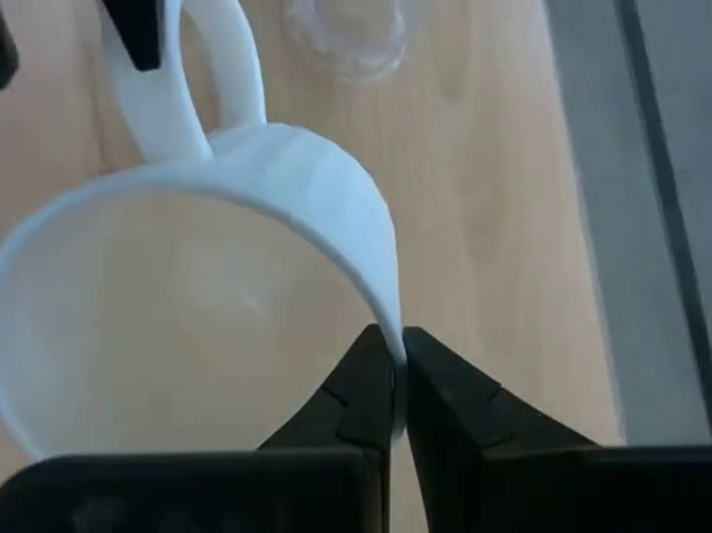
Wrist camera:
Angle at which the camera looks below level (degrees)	74°
